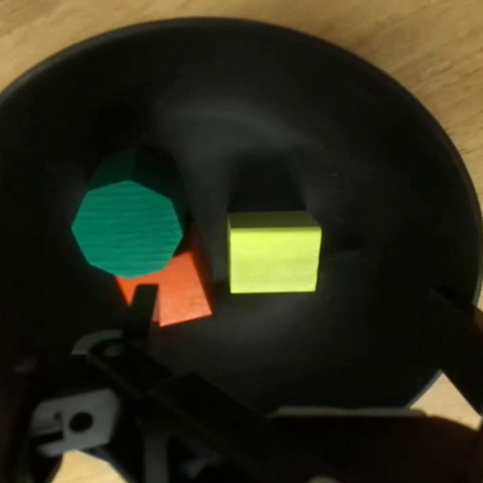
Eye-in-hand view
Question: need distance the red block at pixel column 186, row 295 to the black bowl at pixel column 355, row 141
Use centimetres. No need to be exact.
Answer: ~9 cm

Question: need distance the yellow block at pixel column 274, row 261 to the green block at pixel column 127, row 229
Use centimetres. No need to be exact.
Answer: ~6 cm

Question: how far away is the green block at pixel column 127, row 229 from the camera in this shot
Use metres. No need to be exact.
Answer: ~0.17 m

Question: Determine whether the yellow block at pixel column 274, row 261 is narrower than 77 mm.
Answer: yep

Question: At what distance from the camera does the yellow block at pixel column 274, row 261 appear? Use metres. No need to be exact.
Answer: ~0.19 m

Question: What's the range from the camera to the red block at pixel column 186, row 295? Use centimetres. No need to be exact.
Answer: ~20 cm

